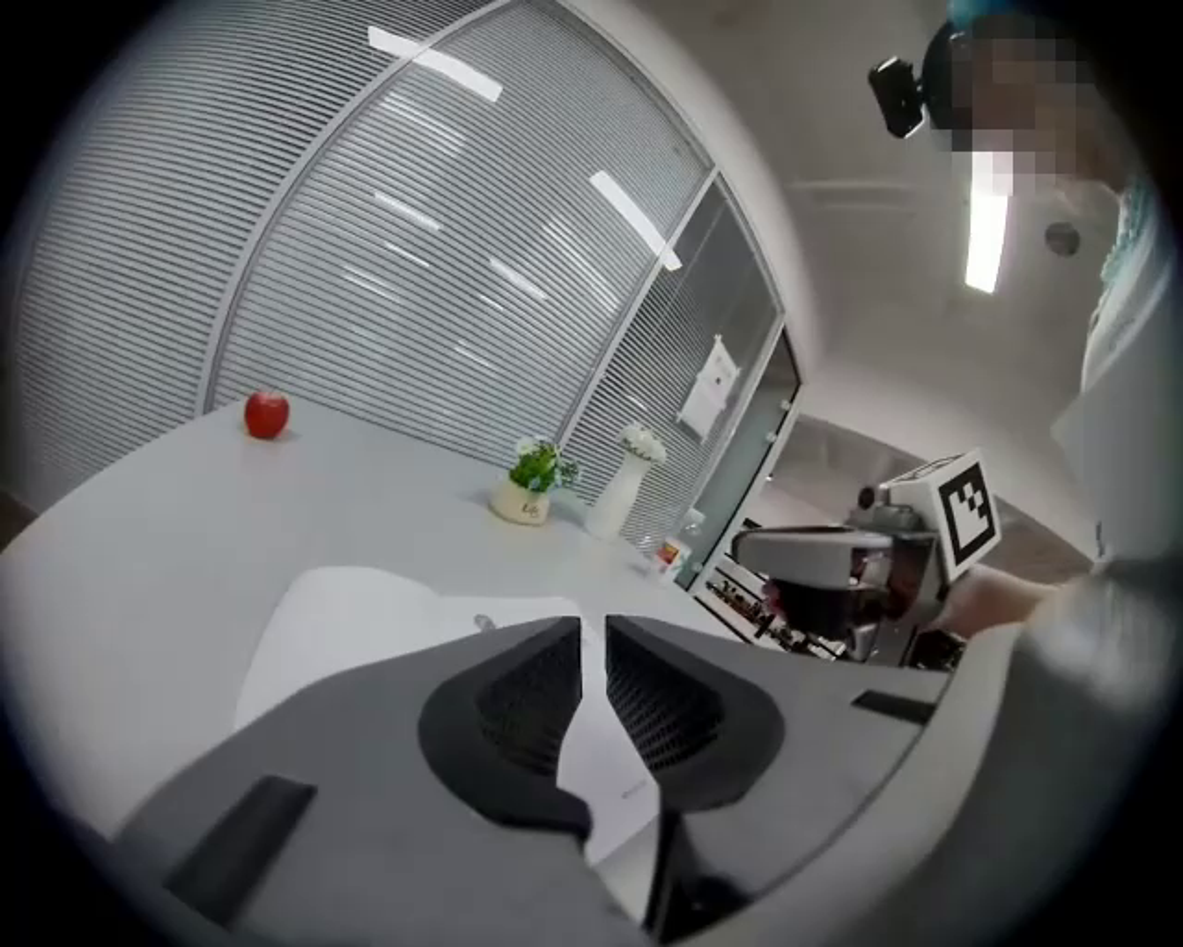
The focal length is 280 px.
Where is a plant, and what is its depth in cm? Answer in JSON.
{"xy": [540, 468], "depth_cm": 54.6}
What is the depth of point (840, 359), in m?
2.098
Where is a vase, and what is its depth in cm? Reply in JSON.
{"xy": [527, 507], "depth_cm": 56.5}
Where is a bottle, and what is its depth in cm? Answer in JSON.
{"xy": [675, 550], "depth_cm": 58.6}
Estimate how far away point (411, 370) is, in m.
0.669
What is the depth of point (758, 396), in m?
1.982
